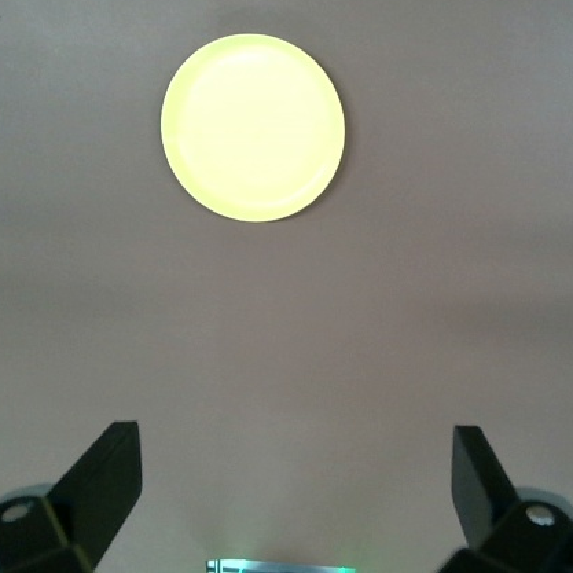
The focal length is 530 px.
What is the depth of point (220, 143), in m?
0.549
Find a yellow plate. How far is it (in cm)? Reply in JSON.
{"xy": [254, 129], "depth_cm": 54.4}
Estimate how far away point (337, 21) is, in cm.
52.0
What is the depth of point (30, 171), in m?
0.567
